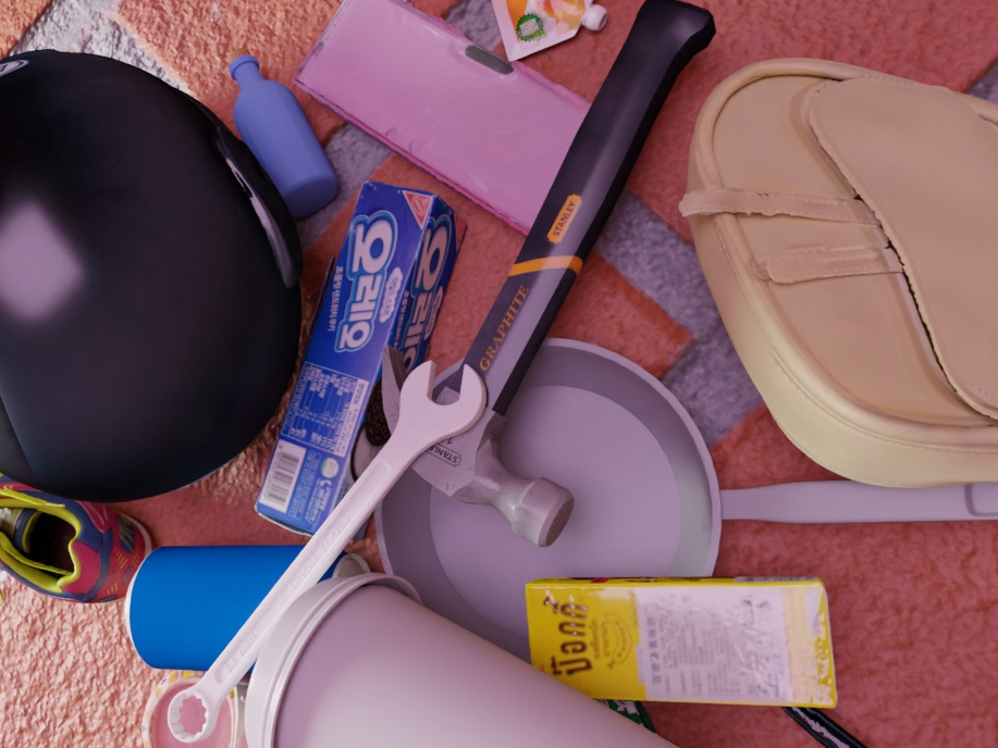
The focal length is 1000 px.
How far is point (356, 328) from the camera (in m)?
0.612
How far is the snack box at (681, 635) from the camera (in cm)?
51.6
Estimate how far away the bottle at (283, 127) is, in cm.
70.3
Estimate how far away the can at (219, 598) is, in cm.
63.2
